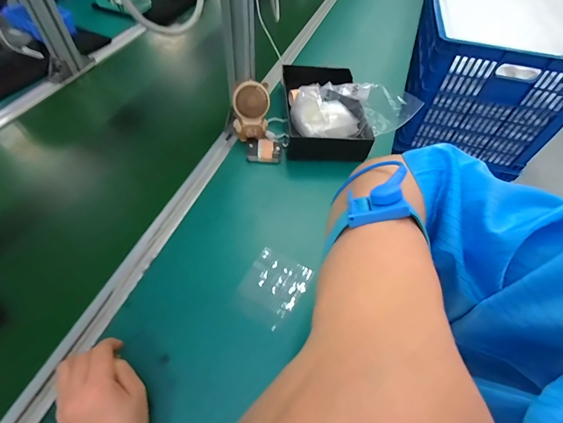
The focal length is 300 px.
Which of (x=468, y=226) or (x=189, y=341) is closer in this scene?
(x=468, y=226)

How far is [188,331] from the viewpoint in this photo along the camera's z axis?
398mm

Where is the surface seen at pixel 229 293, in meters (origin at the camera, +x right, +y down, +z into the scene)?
(-0.074, 0.118, 0.439)

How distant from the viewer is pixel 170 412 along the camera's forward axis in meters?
0.331

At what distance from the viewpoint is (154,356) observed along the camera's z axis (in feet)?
1.213

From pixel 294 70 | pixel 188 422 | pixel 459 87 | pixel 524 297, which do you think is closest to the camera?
pixel 524 297

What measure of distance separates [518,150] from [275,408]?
1270mm

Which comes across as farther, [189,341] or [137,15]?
[189,341]

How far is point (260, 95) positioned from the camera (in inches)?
21.82

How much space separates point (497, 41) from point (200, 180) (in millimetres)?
1215

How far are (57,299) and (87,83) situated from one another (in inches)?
19.97

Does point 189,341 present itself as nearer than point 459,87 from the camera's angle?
Yes

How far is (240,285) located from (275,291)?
5.3 cm

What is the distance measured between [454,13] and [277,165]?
111.2cm

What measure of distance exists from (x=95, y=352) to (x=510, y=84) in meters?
1.156

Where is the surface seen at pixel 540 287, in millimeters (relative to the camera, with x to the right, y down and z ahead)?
(140, 41, 165)

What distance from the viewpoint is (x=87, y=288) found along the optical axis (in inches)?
22.75

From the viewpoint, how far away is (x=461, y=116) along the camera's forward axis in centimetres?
99.5

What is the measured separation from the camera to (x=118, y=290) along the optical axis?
1.373 feet

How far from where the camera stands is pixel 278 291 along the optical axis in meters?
0.439

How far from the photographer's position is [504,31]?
106.4 cm

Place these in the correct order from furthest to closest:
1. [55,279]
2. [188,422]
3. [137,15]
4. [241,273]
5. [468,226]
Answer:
[55,279] → [241,273] → [188,422] → [137,15] → [468,226]

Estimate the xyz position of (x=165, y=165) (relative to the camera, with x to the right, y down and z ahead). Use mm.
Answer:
(-290, -114, 759)
